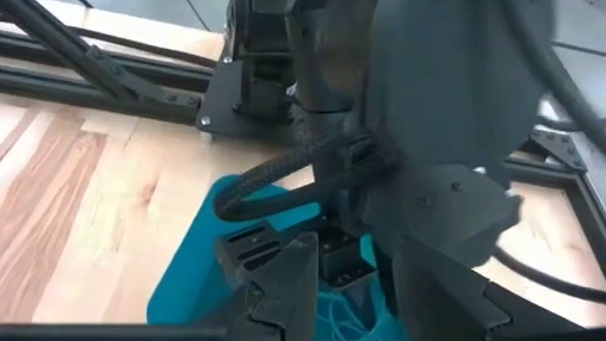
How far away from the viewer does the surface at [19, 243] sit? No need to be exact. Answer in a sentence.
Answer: The z-distance from the camera to the surface at [19, 243] is 30 cm.
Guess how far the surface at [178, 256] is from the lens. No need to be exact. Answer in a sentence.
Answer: The camera sees the surface at [178, 256] at a depth of 24 cm.
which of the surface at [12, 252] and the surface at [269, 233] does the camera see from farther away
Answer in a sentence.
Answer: Seen from the camera, of the surface at [12, 252] and the surface at [269, 233] the further one is the surface at [12, 252].
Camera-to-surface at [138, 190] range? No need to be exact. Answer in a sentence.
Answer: From where the picture was taken, the surface at [138, 190] is about 35 cm away.
